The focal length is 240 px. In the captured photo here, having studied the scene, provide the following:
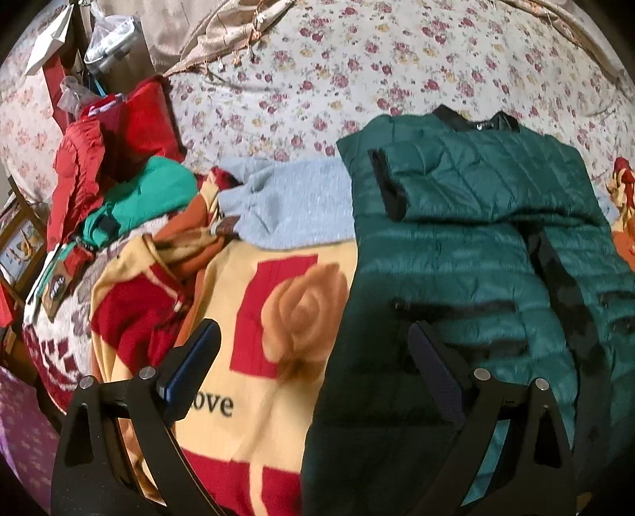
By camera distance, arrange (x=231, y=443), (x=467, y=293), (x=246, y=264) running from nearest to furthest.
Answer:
1. (x=231, y=443)
2. (x=467, y=293)
3. (x=246, y=264)

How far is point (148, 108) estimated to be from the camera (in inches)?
16.24

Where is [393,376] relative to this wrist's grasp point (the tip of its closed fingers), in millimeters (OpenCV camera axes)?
(55, 45, 19)

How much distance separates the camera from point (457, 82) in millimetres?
325

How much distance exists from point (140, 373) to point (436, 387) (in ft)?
0.356

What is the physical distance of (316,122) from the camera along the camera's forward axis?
16.99 inches

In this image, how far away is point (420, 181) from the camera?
0.249 m

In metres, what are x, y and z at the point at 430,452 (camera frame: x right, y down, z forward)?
(0.073, 0.122, 0.105)

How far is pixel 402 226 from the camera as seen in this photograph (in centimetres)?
25.8

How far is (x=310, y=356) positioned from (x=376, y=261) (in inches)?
4.27

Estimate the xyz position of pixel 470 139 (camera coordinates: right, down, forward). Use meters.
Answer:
(0.219, -0.169, 0.261)

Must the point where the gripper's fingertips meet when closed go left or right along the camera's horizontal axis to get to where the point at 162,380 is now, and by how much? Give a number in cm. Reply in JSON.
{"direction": "left", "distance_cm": 5.1}

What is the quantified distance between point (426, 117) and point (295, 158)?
26.1 centimetres

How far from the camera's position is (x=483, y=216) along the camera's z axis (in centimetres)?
22.4

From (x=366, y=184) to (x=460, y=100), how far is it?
0.304 metres

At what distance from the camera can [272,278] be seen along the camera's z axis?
29.9 cm

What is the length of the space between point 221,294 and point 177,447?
0.868 ft

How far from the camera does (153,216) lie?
34.5 centimetres

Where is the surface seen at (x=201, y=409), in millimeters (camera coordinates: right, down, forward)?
(-105, 138, 178)

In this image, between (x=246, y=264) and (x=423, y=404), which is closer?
(x=423, y=404)

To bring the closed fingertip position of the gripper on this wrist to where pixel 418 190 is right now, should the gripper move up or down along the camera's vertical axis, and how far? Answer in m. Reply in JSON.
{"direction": "up", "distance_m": 0.110}

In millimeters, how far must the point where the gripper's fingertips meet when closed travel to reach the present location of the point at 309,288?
136

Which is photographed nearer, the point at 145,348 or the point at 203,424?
the point at 203,424

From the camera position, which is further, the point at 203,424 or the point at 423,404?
the point at 203,424

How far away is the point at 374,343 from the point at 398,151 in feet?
0.748

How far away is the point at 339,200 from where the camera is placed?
368mm

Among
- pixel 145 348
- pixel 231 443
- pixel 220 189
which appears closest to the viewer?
pixel 231 443
